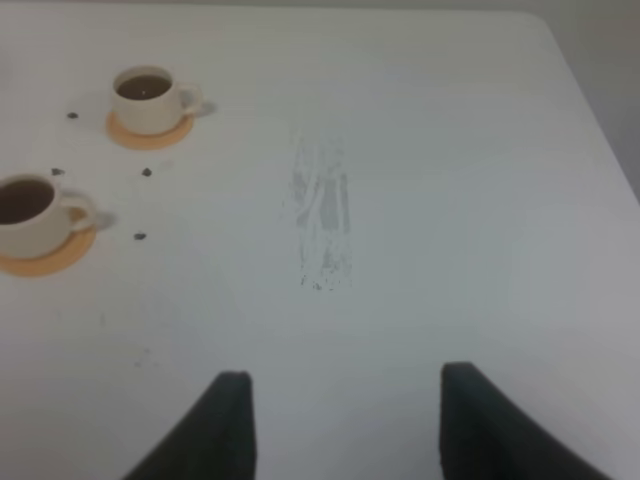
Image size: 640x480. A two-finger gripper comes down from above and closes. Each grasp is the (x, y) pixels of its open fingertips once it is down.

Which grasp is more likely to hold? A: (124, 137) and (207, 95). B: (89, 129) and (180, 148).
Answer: A

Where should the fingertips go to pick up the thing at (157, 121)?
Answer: [[106, 103], [196, 116]]

